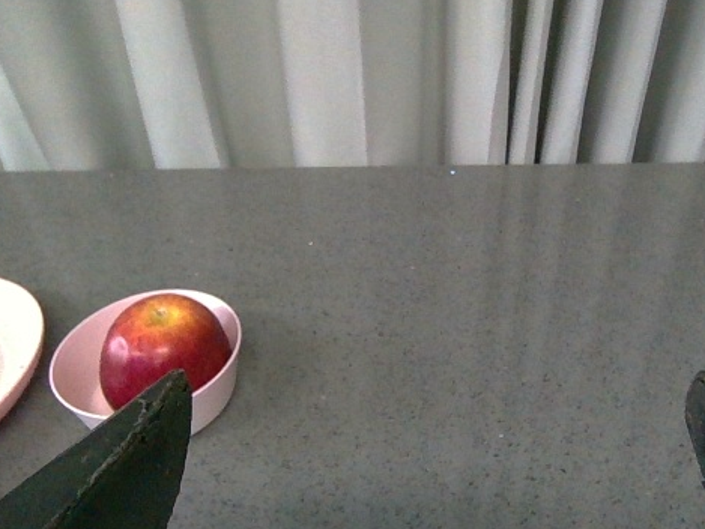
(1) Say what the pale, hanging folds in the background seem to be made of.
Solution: Fabric
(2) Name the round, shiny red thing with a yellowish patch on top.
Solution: It looks like a fruit, most likely an apple.
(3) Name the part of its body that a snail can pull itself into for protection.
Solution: A snail can pull itself into its shell.
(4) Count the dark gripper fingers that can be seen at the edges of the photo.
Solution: Two
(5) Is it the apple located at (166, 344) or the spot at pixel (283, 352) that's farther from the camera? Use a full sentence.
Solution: Of the two, the apple located at (166, 344) and the spot at pixel (283, 352), the farther is the spot at pixel (283, 352).
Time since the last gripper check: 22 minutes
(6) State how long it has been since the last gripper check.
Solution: 22 minutes
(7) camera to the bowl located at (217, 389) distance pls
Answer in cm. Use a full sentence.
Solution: Relative to the camera, the bowl located at (217, 389) sits at a depth of 38.5 cm.
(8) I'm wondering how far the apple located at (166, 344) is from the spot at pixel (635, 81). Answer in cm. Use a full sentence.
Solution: The distance of the spot at pixel (635, 81) from the apple located at (166, 344) is about 55.8 cm.
